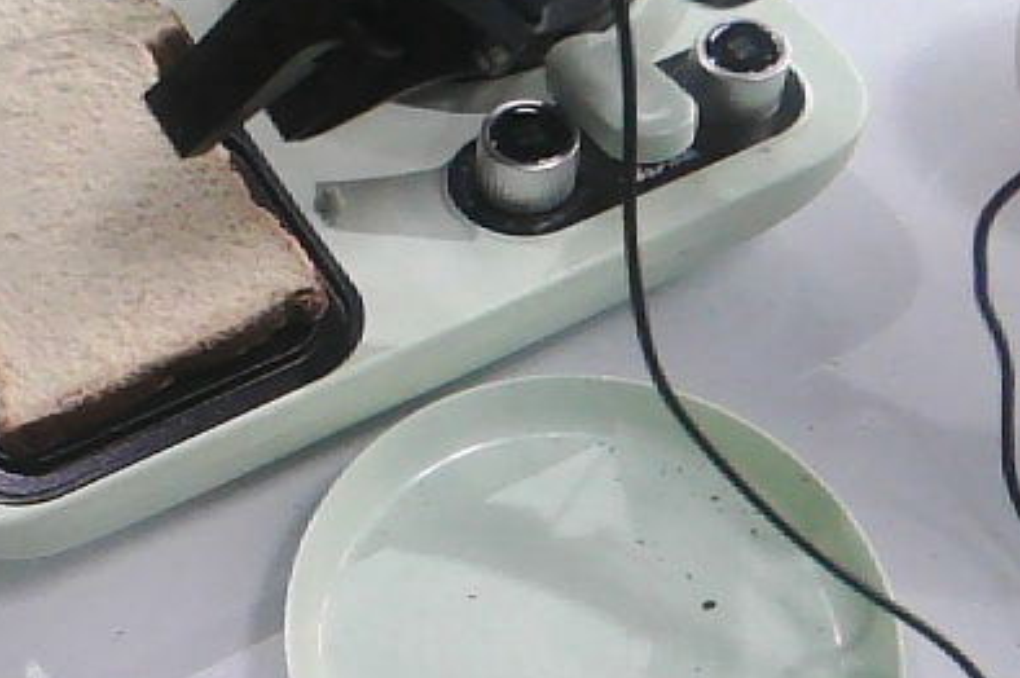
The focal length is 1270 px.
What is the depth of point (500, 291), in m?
0.407
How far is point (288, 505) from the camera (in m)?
0.436
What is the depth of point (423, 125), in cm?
44.6
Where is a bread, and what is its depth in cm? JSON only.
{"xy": [107, 262], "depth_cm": 36.3}
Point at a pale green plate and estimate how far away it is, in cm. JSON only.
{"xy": [532, 575], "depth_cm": 41.5}
